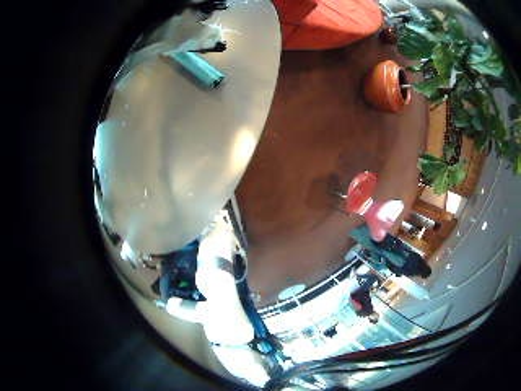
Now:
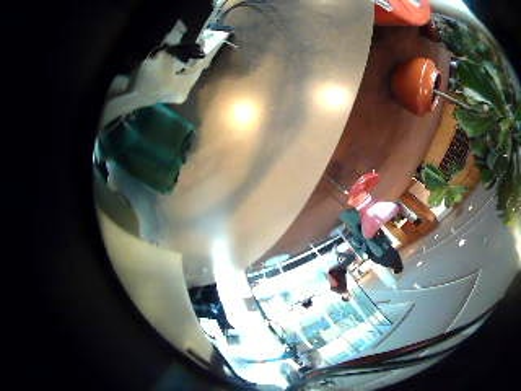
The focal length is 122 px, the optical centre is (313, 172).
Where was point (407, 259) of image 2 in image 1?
[435, 266]
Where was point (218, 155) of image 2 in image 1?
[227, 88]
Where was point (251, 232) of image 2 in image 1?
[230, 133]
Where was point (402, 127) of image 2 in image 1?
[390, 133]
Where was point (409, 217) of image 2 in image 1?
[427, 224]
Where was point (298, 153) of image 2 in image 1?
[253, 90]
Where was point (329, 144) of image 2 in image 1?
[266, 88]
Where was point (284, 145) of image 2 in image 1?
[247, 87]
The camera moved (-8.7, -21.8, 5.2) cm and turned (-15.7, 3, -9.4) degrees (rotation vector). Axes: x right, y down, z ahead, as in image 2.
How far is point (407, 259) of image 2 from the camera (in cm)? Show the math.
Same point in image 1: (435, 266)
Lens distortion: too large to triangulate
Estimated depth ≈ 389.8 cm
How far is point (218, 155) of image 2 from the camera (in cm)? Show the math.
Same point in image 1: (227, 88)
Lens distortion: too large to triangulate
Estimated depth ≈ 6.0 cm
